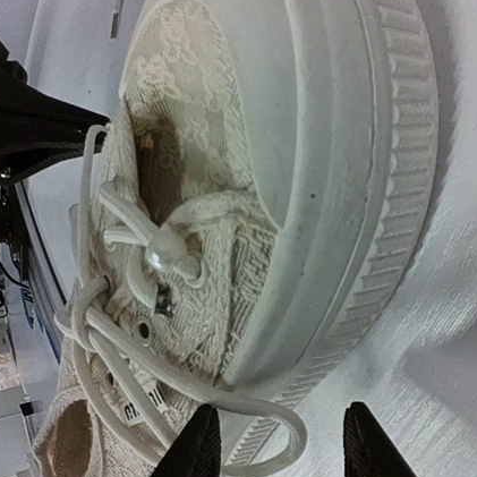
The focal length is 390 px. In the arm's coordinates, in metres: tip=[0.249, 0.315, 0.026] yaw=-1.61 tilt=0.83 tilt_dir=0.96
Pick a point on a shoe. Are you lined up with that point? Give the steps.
Shoe: pixel (249, 226)
Spot straight below the gripper: (292, 417)
Error right in the picture ≈ 0.004 m
Error up in the picture ≈ 0.051 m
Picture right, in the arm's axes = (cos(yaw), sin(yaw)) = (cos(-1.61), sin(-1.61)) = (-0.039, -0.999)
Picture up, in the arm's axes = (-sin(yaw), cos(yaw)) = (0.999, -0.039)
Move = error right * picture right + error up * picture up = 0.004 * (-0.039, -0.999) + 0.051 * (0.999, -0.039) = (0.051, -0.006) m
New position = tip + move = (0.249, 0.315) + (0.051, -0.006) = (0.300, 0.309) m
Length of the move = sqrt(0.051^2 + (-0.006)^2) = 0.051 m
Lined up (within 0.02 m)? 0.051 >= 0.02, so no
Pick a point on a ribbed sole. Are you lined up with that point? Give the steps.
Ribbed sole: pixel (408, 67)
Spot straight below the gripper: (292, 417)
Error right in the picture ≈ 0.028 m
Error up in the picture ≈ 0.084 m
Picture right, in the arm's axes = (cos(yaw), sin(yaw)) = (cos(-1.61), sin(-1.61)) = (-0.039, -0.999)
Picture up, in the arm's axes = (-sin(yaw), cos(yaw)) = (0.999, -0.039)
Move = error right * picture right + error up * picture up = 0.028 * (-0.039, -0.999) + 0.084 * (0.999, -0.039) = (0.083, -0.031) m
New position = tip + move = (0.249, 0.315) + (0.083, -0.031) = (0.332, 0.284) m
Length of the move = sqrt(0.083^2 + (-0.031)^2) = 0.089 m
Lined up (within 0.02 m)? 0.089 >= 0.02, so no
